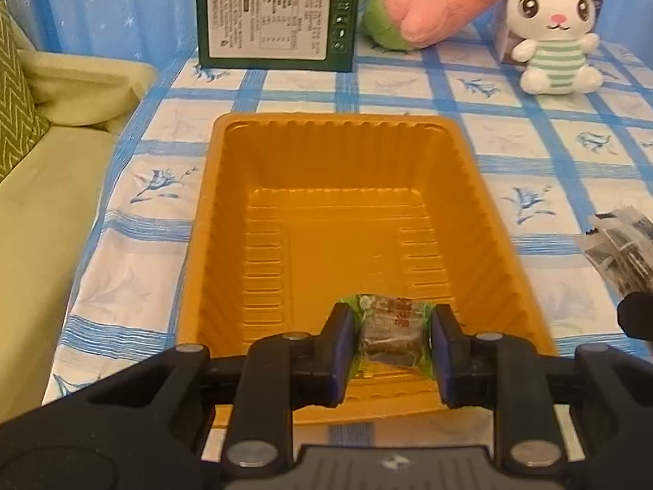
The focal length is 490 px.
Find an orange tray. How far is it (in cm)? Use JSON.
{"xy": [315, 210], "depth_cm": 42.0}
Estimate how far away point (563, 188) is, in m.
0.490
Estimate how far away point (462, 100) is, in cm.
59.6
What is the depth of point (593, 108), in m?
0.633
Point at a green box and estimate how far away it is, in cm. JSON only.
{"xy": [272, 1], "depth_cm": 54.3}
